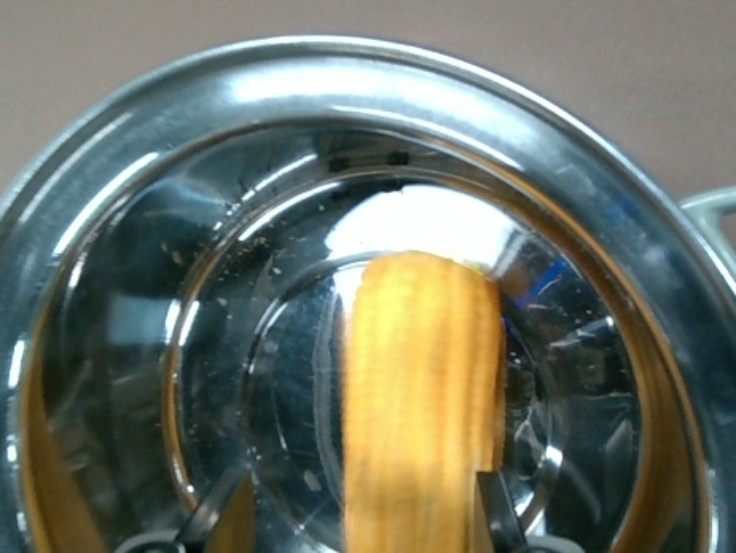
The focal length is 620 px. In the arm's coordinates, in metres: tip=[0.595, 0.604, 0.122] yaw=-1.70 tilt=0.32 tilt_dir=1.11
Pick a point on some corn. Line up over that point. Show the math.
Corn: pixel (422, 402)
Spot straight below the gripper: (400, 467)
Error right in the image ≈ 0.007 m
Error up in the image ≈ 0.020 m
Image right, in the arm's axes = (cos(yaw), sin(yaw)) = (cos(-1.70), sin(-1.70)) = (-0.129, -0.992)
Image up, in the arm's axes = (-sin(yaw), cos(yaw)) = (0.992, -0.129)
Move = error right * image right + error up * image up = 0.007 * (-0.129, -0.992) + 0.020 * (0.992, -0.129) = (0.019, -0.010) m
Goal = tip + move = (0.595, 0.604) + (0.019, -0.010) = (0.614, 0.594) m
Distance to move = sqrt(0.019^2 + (-0.010)^2) = 0.021 m
Lined up already (within 0.02 m)? 0.021 >= 0.02, so no
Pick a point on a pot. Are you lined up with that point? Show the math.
Pot: pixel (153, 295)
Spot straight below the gripper: (400, 467)
Error right in the image ≈ -0.096 m
Error up in the image ≈ 0.054 m
Image right, in the arm's axes = (cos(yaw), sin(yaw)) = (cos(-1.70), sin(-1.70)) = (-0.129, -0.992)
Image up, in the arm's axes = (-sin(yaw), cos(yaw)) = (0.992, -0.129)
Move = error right * image right + error up * image up = -0.096 * (-0.129, -0.992) + 0.054 * (0.992, -0.129) = (0.066, 0.088) m
Goal = tip + move = (0.595, 0.604) + (0.066, 0.088) = (0.661, 0.692) m
Distance to move = sqrt(0.066^2 + 0.088^2) = 0.110 m
Lined up (within 0.02 m)? 0.110 >= 0.02, so no
